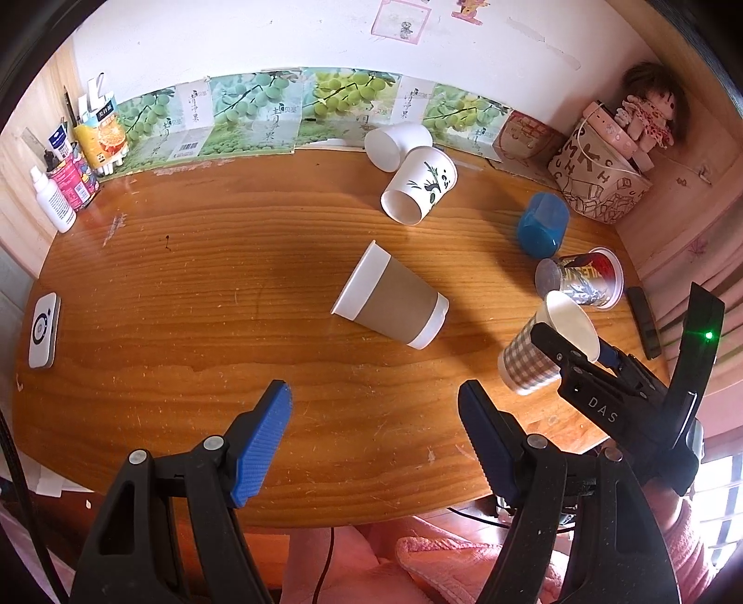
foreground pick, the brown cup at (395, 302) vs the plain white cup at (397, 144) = brown cup
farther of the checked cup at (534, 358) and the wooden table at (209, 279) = wooden table
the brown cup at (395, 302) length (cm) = 8
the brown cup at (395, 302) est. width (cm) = 6
